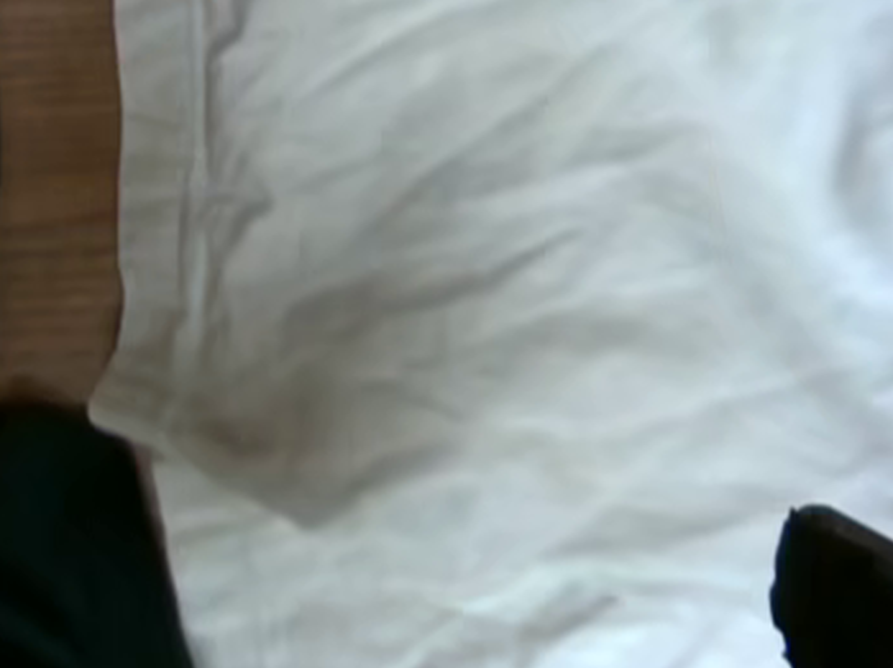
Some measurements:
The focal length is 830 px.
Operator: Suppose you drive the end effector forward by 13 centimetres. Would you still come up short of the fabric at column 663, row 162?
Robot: yep
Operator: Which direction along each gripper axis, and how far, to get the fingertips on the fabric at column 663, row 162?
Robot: right: 9.5 centimetres; down: 2.8 centimetres; forward: 19.5 centimetres
